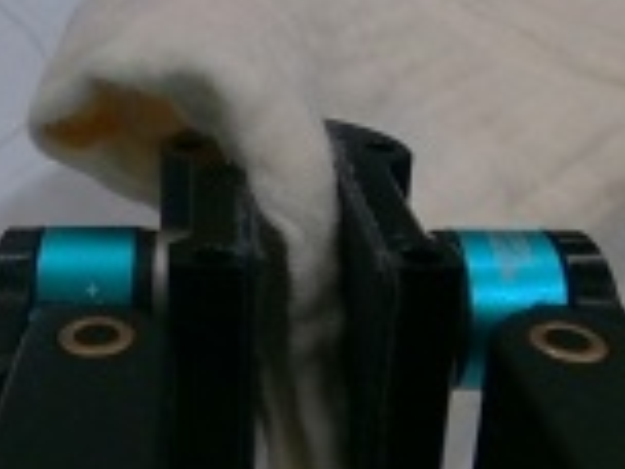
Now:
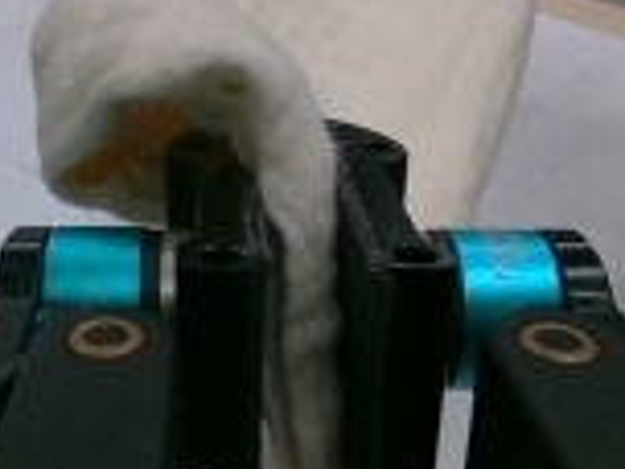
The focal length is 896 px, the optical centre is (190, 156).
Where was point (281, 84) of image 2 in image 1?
moved
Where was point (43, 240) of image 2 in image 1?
on the gripper
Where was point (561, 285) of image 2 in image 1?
on the gripper
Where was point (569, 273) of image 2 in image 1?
on the gripper
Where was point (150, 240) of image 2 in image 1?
on the gripper
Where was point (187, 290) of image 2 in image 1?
on the gripper
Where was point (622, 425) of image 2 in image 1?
on the gripper
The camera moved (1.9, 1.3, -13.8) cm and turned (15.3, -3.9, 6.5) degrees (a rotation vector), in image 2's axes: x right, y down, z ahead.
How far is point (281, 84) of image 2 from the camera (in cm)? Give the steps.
Match in image 1: it moved, so can't triangulate
Estimated depth ~ 10.8 cm
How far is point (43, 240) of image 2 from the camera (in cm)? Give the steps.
Match in image 1: it moves with the camera, so can't triangulate
Estimated depth ~ 8.9 cm
